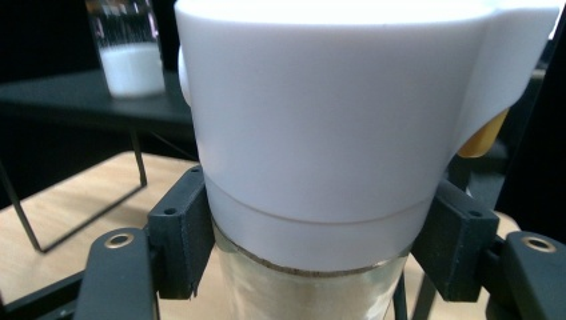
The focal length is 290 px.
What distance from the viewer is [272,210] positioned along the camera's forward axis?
63mm

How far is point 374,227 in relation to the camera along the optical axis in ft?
0.21

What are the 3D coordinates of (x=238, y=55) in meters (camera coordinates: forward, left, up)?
(0.049, 0.007, 0.018)

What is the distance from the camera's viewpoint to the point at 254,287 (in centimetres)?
8.0

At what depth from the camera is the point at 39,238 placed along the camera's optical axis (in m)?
0.40

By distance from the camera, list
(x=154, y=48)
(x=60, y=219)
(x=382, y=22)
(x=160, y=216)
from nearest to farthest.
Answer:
(x=382, y=22) < (x=160, y=216) < (x=154, y=48) < (x=60, y=219)

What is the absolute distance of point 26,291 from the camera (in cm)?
31.7

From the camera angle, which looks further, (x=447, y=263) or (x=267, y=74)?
(x=447, y=263)

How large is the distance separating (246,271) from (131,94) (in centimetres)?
25.8

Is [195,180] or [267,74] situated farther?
[195,180]

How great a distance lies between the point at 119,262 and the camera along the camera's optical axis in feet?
0.20

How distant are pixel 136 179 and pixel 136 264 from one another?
1.786ft

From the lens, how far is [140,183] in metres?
0.52

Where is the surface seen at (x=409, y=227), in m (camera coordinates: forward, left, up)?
(0.071, -0.031, -0.017)

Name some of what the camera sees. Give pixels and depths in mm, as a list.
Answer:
- jar [314, 286]: 73 mm

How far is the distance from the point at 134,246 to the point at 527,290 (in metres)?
0.08

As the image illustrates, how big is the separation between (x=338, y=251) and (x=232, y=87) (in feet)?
0.14

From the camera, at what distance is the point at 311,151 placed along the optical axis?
5.4cm
